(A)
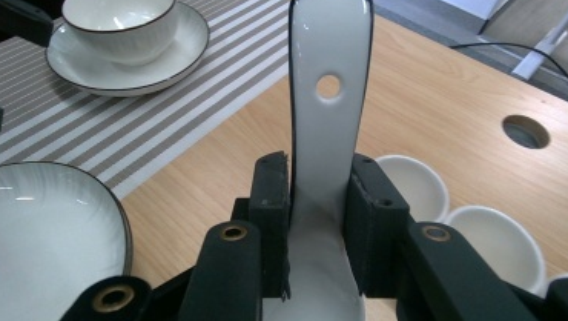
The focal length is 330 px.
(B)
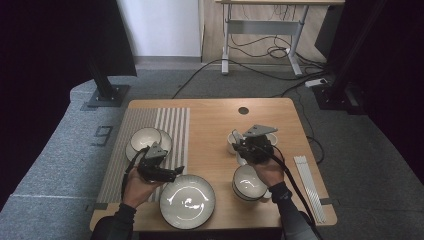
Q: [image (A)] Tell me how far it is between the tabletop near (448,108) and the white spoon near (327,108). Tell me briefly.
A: About 34.7cm, straight-line.
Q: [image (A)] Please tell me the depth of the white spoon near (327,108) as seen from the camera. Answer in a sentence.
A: The camera is 8.7cm from the white spoon near (327,108).
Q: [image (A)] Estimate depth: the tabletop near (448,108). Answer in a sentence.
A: It's about 38.1cm away.
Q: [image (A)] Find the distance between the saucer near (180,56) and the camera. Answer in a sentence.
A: It's 40.4cm away.
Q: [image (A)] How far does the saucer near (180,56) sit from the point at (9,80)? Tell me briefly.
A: Roughly 19.1cm in a straight line.
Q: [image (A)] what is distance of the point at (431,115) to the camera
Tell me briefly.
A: Approximately 37.2cm.
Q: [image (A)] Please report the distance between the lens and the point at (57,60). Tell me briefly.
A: Depth: 36.3cm.
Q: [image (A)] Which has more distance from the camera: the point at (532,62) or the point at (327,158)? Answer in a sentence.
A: The point at (532,62) is further.
